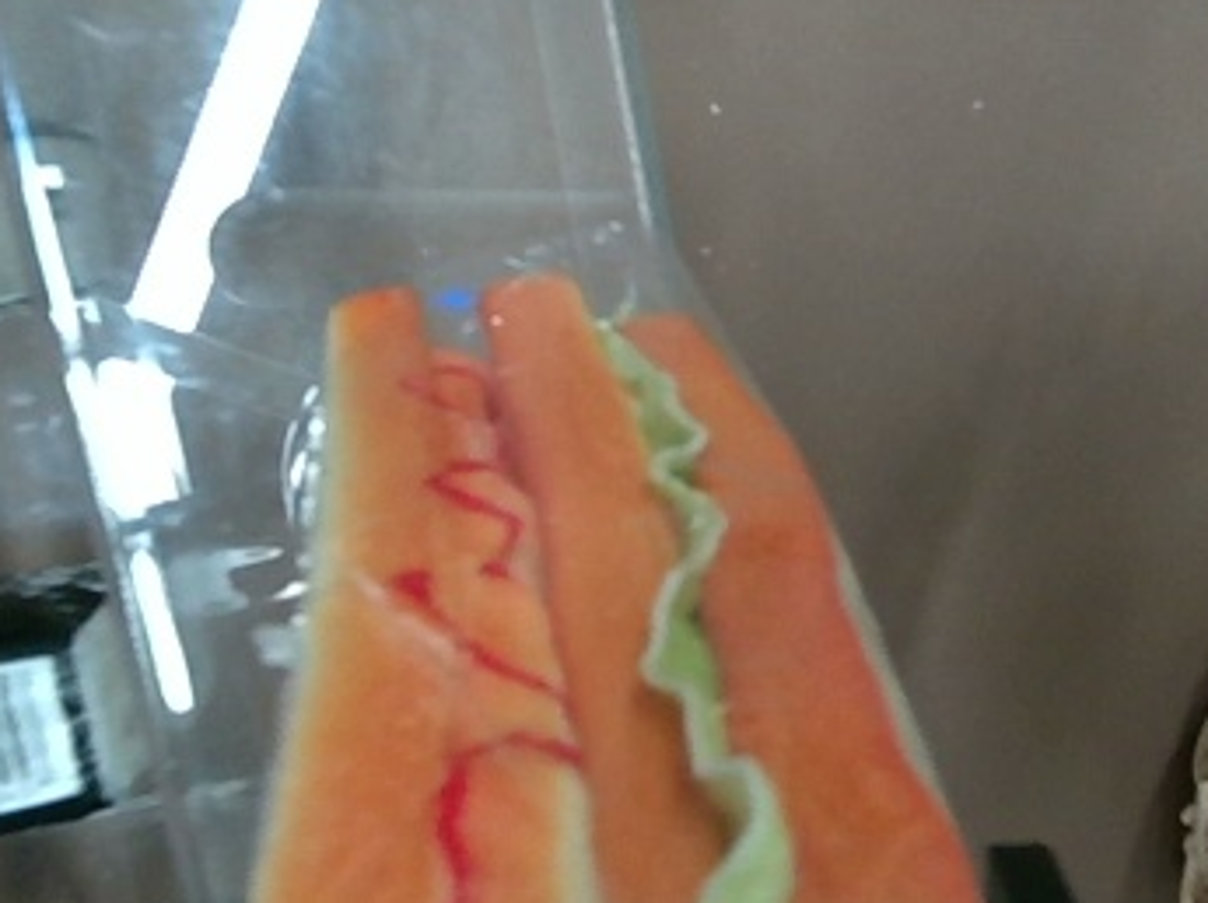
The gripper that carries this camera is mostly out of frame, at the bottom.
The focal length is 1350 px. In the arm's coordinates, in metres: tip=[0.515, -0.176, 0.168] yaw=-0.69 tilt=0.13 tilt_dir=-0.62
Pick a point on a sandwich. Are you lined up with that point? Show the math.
Sandwich: pixel (561, 733)
Spot straight below the gripper: (634, 554)
Gap right in the picture ≈ -0.011 m
Gap up in the picture ≈ 0.035 m, after correcting for the viewing angle (in raw pixels, the point is below the landing spot)
Picture right, in the arm's axes = (cos(yaw), sin(yaw)) = (cos(-0.69), sin(-0.69)) = (0.771, -0.637)
Picture up, in the arm's axes = (-sin(yaw), cos(yaw)) = (0.637, 0.771)
Move = gap right · picture right + gap up · picture up = -0.011 · (0.771, -0.637) + 0.035 · (0.637, 0.771) = (0.014, 0.034) m
Goal = tip + move = (0.515, -0.176) + (0.014, 0.034) = (0.529, -0.142) m
Distance to move = √(0.014² + 0.034²) = 0.037 m
Lined up (within 0.02 m)? 0.037 ≥ 0.02, so no
